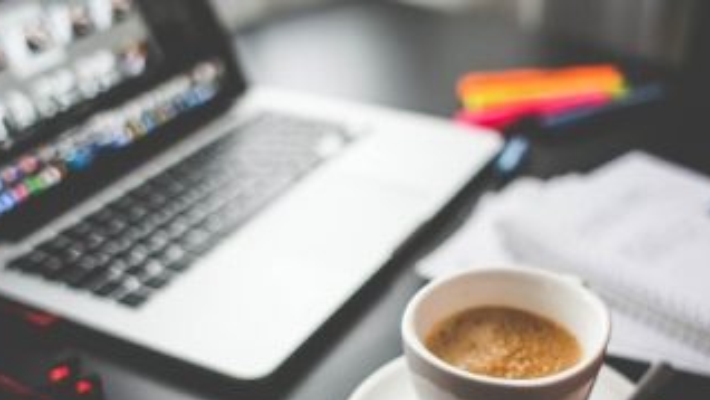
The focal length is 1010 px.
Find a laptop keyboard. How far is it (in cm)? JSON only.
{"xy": [181, 208], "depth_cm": 61.2}
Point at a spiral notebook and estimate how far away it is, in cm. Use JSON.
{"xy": [706, 269], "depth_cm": 56.9}
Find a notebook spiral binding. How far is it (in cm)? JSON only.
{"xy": [704, 329], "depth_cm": 51.6}
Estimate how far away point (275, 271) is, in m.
0.566
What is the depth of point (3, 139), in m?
0.591
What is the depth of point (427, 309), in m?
0.443
